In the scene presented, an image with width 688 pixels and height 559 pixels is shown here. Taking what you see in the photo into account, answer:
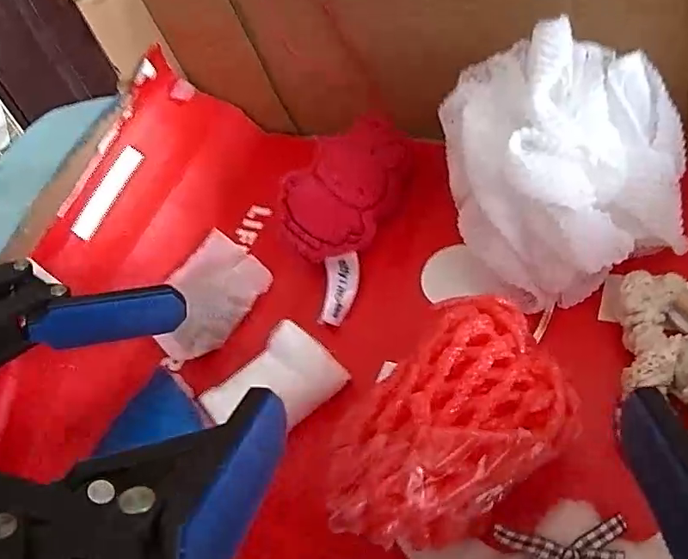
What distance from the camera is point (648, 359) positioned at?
13.9 centimetres

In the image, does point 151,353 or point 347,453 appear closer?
point 347,453

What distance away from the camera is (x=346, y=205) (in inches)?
8.44

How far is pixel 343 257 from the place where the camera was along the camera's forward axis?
21.9 cm

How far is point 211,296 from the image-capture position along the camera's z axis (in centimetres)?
23.7

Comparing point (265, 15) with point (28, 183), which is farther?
point (28, 183)

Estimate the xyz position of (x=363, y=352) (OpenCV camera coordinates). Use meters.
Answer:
(0.007, 0.028, 0.199)

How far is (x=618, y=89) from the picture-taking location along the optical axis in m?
0.14

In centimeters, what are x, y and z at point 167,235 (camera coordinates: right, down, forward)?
(-9.5, -2.2, 27.1)

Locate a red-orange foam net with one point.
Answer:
(459, 425)

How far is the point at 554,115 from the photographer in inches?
5.83

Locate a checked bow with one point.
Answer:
(569, 556)

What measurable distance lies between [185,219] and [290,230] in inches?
3.45

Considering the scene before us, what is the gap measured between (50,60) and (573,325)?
1242 millimetres

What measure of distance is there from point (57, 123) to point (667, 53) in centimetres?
60.3

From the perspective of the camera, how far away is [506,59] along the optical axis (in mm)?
168

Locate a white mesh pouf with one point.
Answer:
(567, 184)

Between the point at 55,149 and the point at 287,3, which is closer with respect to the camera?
the point at 287,3

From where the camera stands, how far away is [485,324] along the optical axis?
137 mm

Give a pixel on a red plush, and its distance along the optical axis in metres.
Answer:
(347, 193), 0.215 metres

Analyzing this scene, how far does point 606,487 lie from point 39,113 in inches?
49.29
